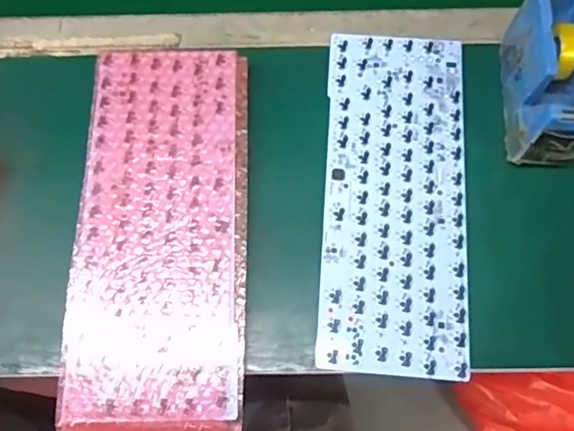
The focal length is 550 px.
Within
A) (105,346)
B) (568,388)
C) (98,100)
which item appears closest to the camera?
(105,346)

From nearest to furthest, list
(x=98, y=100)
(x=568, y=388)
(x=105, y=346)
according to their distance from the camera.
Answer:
(x=105, y=346)
(x=98, y=100)
(x=568, y=388)

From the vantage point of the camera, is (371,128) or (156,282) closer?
(156,282)

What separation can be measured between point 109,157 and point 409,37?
30.0 cm

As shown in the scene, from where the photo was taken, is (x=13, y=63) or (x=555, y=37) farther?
(x=13, y=63)

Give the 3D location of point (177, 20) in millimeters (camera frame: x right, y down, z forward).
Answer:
(-106, -189, 531)

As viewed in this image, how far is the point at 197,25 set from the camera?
1.733ft

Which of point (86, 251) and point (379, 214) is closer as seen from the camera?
point (86, 251)

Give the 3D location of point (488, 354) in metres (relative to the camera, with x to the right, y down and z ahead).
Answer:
(0.160, 0.110, 0.437)

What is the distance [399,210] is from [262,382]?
0.241 metres

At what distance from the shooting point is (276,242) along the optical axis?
45.9cm

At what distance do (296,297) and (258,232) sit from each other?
0.063m

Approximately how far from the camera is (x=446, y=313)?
44.4cm

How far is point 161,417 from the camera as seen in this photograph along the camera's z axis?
39.0cm

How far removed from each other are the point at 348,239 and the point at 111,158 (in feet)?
0.687

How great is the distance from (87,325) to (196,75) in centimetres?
23.1

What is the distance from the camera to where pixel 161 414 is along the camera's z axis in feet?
1.281

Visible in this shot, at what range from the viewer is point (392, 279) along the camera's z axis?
1.486 feet

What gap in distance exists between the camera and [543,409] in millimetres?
1008

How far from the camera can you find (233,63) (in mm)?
486

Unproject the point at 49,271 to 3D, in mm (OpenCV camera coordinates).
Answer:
(-202, 48, 459)

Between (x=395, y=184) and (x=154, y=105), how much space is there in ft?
0.719

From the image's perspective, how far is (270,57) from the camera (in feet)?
1.702
